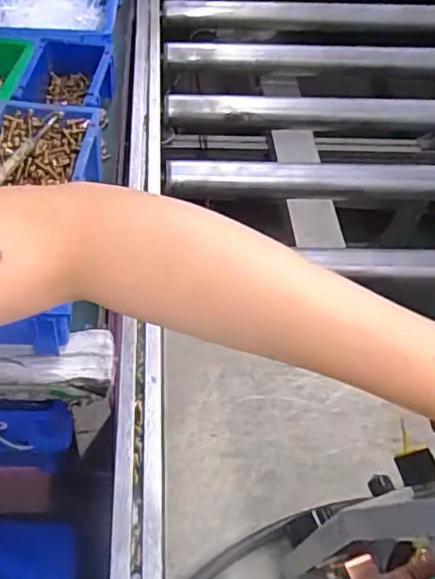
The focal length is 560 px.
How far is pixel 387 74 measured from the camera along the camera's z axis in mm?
980

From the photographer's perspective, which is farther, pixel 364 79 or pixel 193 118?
pixel 364 79

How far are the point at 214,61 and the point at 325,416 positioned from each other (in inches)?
25.42

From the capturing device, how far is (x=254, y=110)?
836mm

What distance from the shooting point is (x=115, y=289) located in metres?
0.271

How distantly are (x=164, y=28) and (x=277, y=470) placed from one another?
2.719 ft

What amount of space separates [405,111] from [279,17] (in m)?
0.336

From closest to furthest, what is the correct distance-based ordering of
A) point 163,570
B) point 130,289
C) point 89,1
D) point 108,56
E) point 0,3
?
point 130,289
point 163,570
point 108,56
point 0,3
point 89,1

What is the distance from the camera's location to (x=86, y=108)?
23.65 inches

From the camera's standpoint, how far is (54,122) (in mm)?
595

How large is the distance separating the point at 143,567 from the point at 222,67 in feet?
2.535

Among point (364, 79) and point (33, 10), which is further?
point (364, 79)

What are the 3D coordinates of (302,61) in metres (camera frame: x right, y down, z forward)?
(0.141, -0.387, 0.938)

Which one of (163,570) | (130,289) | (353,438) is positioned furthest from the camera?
(353,438)

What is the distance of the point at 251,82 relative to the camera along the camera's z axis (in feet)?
3.123

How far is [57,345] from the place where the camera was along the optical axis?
19.68 inches

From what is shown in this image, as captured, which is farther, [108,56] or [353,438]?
[108,56]

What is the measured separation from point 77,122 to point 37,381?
0.956ft

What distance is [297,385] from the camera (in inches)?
21.39

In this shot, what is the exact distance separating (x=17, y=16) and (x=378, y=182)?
1.925 feet

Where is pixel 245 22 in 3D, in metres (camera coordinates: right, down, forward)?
(0.052, -0.512, 1.039)

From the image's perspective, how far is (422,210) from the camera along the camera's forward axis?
156.9 cm

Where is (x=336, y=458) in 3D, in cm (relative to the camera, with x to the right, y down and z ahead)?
(10.0, 14.4, 51.1)
